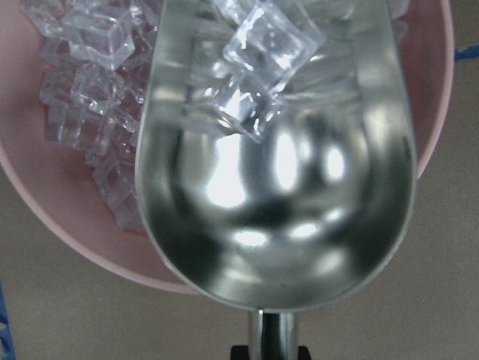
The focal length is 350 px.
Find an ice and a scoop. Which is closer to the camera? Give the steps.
Ice: pixel (100, 39), depth: about 17.2 cm
Scoop: pixel (277, 225), depth: about 13.7 cm
Depths: 13.7 < 17.2
Answer: scoop
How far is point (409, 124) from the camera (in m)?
0.128
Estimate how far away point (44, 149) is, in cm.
17.2
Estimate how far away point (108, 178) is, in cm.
18.6
